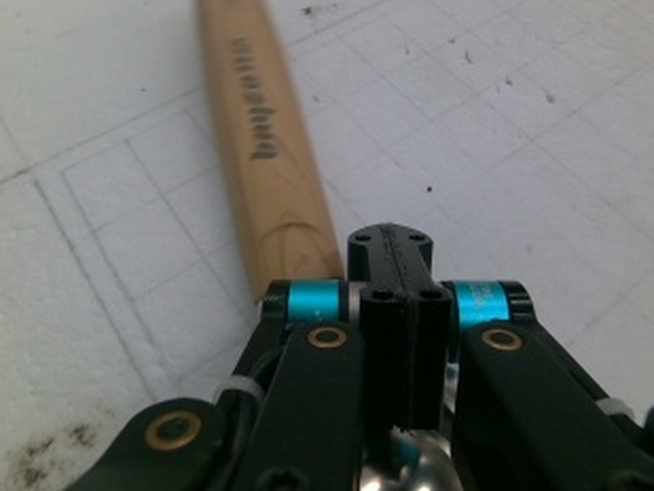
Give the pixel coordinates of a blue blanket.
I don't see a blue blanket.

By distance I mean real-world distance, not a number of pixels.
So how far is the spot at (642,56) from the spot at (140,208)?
Around 17.6 cm.

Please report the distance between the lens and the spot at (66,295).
Looks like 11.8 cm.

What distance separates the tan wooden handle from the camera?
Maybe 11.9 cm.

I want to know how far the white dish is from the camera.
This image doesn't seem to have a white dish in it.

